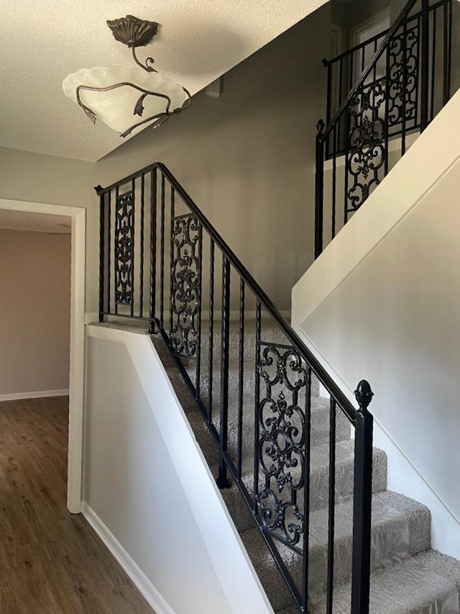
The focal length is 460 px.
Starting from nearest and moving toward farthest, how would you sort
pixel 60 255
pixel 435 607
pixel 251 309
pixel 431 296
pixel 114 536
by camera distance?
pixel 435 607, pixel 431 296, pixel 114 536, pixel 251 309, pixel 60 255

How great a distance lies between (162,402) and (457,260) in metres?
1.57

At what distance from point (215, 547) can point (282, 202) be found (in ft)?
10.2

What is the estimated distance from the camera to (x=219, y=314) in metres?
3.86

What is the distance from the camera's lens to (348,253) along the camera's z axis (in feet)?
8.38

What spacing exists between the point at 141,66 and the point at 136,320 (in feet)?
6.36

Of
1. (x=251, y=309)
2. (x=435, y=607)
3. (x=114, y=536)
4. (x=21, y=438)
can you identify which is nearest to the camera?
(x=435, y=607)

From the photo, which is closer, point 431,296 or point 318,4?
point 318,4

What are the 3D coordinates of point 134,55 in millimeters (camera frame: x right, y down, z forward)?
(-349, -912, 1689)

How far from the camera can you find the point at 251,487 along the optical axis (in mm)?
2020

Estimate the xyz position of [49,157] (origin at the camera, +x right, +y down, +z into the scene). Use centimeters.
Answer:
(-124, -102, 319)

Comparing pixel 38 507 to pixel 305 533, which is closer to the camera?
pixel 305 533

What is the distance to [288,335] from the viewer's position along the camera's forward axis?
1.66 meters

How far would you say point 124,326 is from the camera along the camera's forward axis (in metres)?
2.92

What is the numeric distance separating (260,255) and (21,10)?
2.84m

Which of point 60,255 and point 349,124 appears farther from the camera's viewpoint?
point 60,255

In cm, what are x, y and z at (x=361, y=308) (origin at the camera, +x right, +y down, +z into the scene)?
(72, 1, 256)

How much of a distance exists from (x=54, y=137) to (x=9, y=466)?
3.01 meters

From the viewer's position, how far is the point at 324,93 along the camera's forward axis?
4594 mm

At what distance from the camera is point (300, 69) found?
440cm

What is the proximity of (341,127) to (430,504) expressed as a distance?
3675 mm

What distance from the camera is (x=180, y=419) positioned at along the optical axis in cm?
219

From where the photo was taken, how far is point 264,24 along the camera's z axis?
164 centimetres
